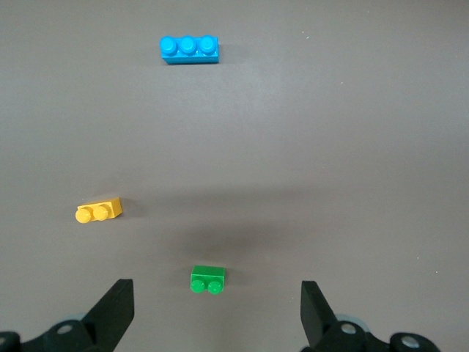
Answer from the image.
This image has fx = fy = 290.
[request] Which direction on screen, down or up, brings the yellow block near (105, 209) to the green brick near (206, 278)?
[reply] down
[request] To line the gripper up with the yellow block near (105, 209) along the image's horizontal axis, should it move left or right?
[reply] left
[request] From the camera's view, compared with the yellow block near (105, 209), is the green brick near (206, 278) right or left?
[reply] right
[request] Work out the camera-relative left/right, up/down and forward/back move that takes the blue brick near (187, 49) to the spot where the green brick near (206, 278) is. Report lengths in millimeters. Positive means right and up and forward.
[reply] [+22, -396, +75]
